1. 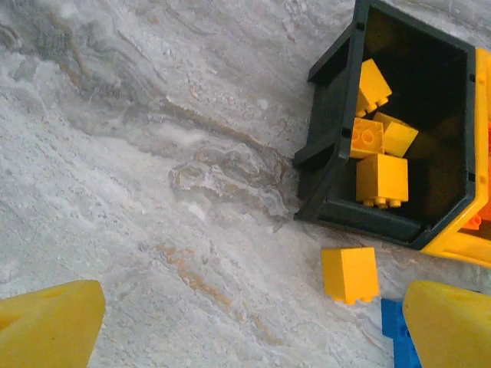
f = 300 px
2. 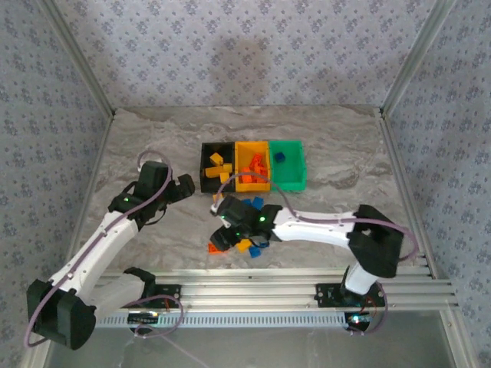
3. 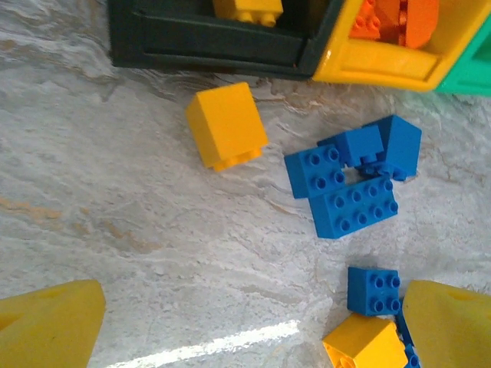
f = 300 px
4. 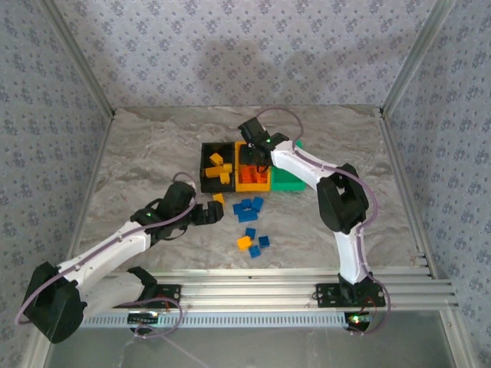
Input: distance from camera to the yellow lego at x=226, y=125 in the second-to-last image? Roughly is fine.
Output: Close to 16cm.
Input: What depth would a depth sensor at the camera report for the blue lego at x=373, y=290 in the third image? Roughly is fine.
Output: 21cm.
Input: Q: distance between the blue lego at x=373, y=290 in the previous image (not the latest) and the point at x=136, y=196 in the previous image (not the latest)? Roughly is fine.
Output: The distance is about 17cm.
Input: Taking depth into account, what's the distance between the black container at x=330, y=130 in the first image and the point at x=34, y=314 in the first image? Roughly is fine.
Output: It's about 19cm.
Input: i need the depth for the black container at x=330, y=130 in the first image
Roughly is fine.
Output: I'd estimate 21cm.
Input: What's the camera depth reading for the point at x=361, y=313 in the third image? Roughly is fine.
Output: Roughly 22cm from the viewpoint.
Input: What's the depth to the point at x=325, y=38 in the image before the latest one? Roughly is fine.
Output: Its depth is about 18cm.
